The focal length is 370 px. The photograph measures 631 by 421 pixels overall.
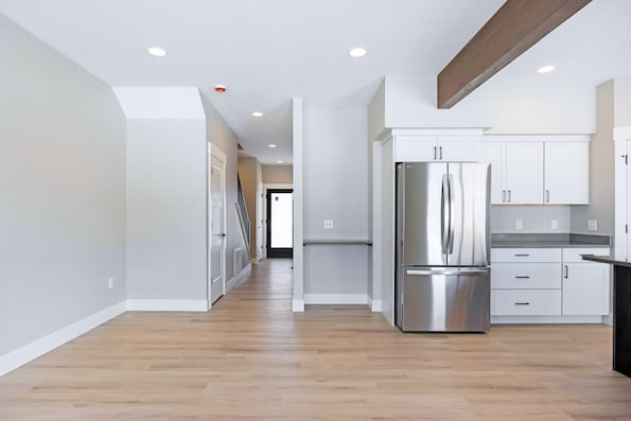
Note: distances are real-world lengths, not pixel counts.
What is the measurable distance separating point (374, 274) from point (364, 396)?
232 cm

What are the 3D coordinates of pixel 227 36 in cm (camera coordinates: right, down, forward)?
(-72, -141, 302)

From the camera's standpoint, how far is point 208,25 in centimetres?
285

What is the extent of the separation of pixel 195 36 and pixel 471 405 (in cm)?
335

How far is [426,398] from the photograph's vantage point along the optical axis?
2380 millimetres

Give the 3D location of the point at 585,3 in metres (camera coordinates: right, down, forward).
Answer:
(1.46, -1.11, 2.02)

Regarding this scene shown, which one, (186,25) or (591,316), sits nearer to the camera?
(186,25)

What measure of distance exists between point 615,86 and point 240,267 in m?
6.00

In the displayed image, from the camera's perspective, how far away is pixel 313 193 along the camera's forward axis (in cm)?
500

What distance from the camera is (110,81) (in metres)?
4.05

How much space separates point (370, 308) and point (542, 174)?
2568 mm

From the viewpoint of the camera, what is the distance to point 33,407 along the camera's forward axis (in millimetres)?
2248

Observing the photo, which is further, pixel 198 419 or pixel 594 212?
pixel 594 212

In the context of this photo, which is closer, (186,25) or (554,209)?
(186,25)

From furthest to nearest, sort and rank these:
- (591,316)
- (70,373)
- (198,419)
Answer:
(591,316) → (70,373) → (198,419)

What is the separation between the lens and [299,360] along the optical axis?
3021mm

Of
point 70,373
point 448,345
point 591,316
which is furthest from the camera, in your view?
point 591,316

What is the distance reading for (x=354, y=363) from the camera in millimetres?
2957

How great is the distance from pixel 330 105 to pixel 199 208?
2.15 metres

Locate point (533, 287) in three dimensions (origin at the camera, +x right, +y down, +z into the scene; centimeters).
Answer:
(235, 84, 397)

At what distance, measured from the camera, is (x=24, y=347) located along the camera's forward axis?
2905 mm

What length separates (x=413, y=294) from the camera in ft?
12.3

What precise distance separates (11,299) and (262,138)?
4832 mm
